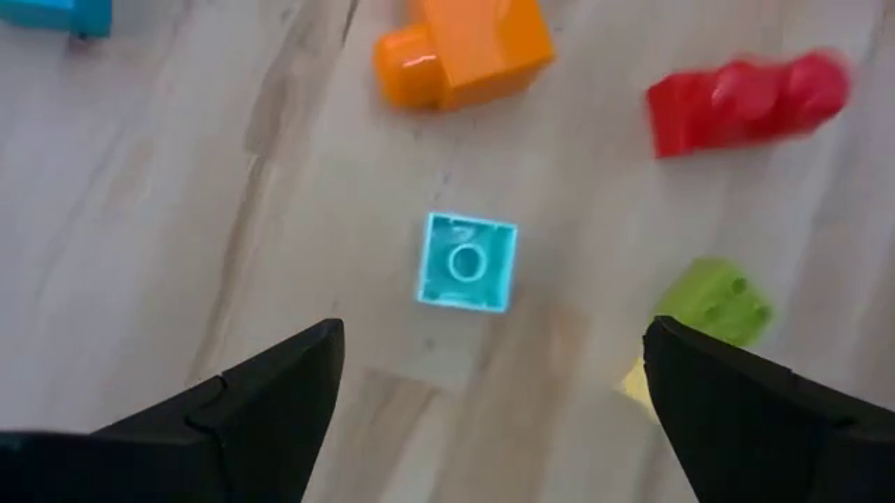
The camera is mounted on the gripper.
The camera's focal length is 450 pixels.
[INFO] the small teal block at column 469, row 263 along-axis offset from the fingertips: 2.2 in
